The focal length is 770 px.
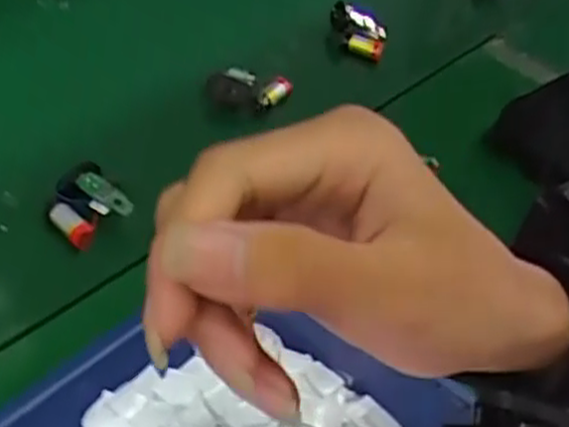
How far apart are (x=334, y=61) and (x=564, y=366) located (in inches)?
18.36

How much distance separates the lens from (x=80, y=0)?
2.779ft

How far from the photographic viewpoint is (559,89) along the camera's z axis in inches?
22.76

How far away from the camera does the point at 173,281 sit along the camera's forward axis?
0.171 m

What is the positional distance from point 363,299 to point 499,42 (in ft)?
1.959

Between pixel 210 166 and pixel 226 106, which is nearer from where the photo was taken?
pixel 210 166

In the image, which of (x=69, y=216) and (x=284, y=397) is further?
(x=69, y=216)

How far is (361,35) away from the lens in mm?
683

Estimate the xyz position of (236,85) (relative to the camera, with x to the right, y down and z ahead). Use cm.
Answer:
(-3.6, -9.6, 57.7)

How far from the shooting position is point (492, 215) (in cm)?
57.7

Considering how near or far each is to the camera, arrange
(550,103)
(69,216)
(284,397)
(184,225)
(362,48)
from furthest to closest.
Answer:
(362,48) → (550,103) → (69,216) → (284,397) → (184,225)

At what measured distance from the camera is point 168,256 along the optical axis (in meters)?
0.170

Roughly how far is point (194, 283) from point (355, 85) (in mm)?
597

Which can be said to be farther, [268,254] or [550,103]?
[550,103]

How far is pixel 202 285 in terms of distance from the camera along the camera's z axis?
0.172 m

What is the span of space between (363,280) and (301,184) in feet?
0.098

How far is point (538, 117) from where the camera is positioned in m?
0.586

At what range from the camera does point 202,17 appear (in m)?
0.727

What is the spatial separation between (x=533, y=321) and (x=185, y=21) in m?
0.606

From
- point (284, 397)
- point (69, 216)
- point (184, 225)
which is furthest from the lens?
point (69, 216)

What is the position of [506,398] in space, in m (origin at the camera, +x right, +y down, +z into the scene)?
(0.073, 0.061, 0.254)

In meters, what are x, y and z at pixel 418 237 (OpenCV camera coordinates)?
(0.035, 0.006, 0.200)
